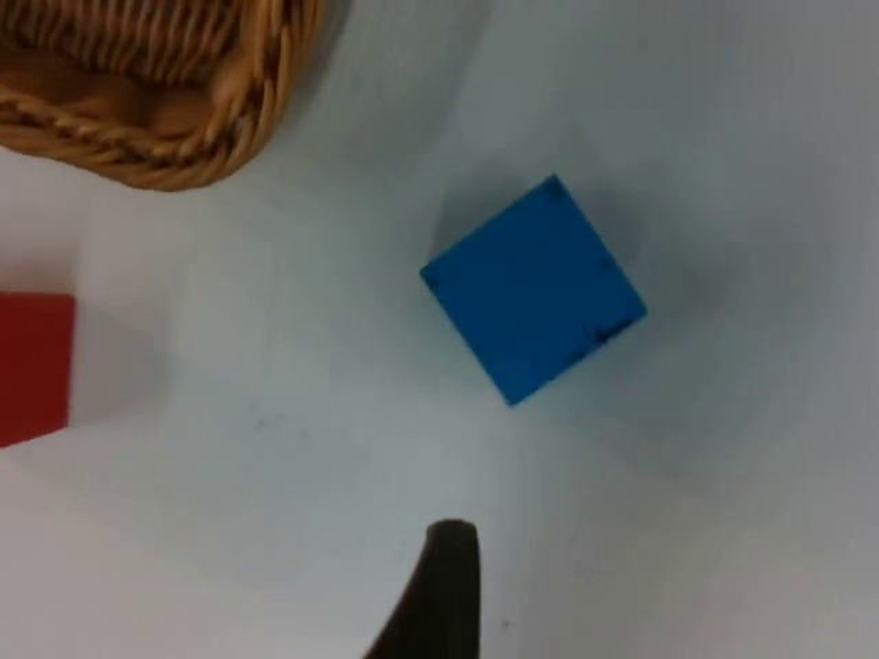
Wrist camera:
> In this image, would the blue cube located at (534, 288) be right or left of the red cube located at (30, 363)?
right
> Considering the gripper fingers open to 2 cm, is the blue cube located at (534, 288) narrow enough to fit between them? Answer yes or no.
no
